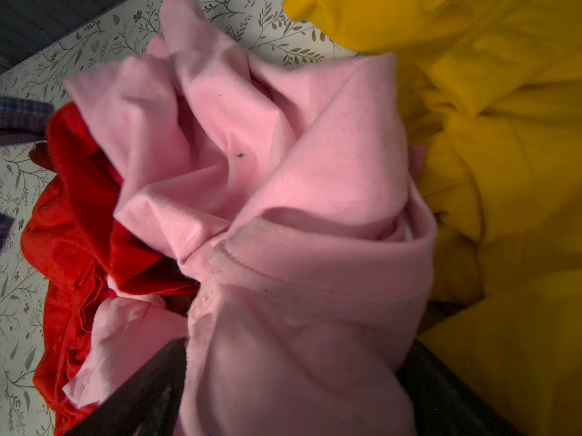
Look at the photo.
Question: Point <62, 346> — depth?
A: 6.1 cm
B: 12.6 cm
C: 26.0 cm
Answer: C

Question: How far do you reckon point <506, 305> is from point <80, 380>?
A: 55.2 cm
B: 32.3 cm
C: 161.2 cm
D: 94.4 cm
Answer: B

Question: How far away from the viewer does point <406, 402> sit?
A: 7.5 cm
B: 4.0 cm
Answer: A

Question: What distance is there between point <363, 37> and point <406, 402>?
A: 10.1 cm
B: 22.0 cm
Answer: B

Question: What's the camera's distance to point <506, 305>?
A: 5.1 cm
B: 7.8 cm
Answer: B

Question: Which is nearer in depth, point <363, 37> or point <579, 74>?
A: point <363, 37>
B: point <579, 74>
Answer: B

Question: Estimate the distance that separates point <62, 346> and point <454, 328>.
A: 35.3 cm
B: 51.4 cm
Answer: A

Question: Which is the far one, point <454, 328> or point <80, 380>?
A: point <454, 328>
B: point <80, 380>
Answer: B

